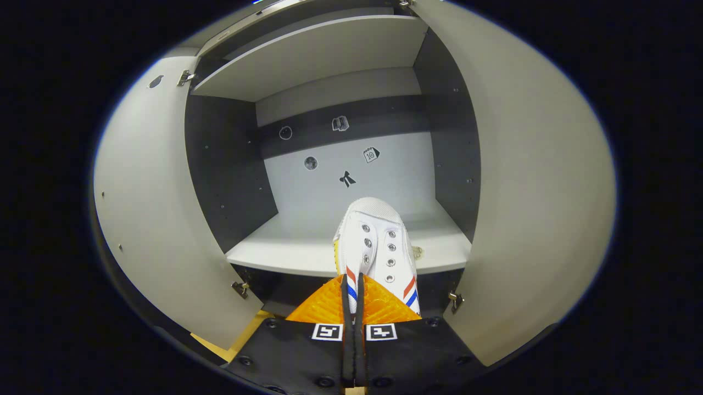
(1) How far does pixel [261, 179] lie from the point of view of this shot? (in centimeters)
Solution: 46.1 centimeters.
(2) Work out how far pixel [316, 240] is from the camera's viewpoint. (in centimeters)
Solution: 33.9 centimeters.
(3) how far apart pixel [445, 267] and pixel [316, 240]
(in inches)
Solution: 9.6 inches.
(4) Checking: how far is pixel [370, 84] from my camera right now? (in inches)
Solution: 13.8 inches.
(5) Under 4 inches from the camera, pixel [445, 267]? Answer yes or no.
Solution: No.
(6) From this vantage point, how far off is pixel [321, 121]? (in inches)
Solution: 16.1 inches.
